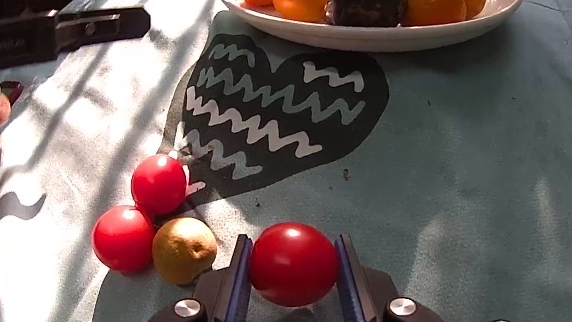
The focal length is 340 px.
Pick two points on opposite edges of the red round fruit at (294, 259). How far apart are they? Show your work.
True size ~ 2.9 cm
Opposite edges: (283, 307), (304, 223)
Size in the image = sqrt((304 - 283)**2 + (307 - 223)**2) = 87 px
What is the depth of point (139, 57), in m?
0.257
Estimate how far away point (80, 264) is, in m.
0.148
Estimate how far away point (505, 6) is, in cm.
16.8
